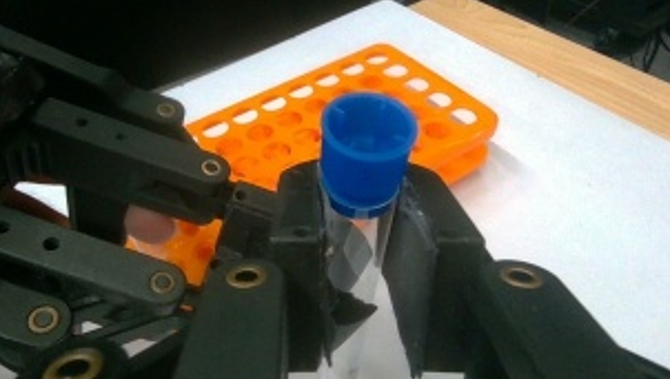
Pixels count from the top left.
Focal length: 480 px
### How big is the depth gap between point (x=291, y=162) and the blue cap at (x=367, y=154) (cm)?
Point (x=291, y=162) sits 22.9 centimeters further back.

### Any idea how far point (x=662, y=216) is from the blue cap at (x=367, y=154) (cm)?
approx 31.7 centimeters

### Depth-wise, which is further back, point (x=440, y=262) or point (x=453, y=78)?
Looks like point (x=453, y=78).

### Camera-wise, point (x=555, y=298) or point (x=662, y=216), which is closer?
Point (x=555, y=298), I think.

